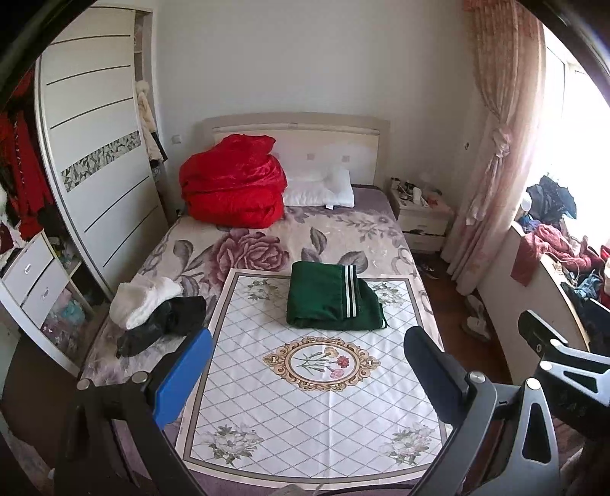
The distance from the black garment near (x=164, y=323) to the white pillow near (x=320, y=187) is 125 cm.
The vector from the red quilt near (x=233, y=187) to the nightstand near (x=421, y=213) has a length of 134 cm.
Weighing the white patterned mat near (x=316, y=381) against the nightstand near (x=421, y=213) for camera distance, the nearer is the white patterned mat.
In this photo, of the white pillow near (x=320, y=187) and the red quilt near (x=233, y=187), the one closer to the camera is the red quilt.
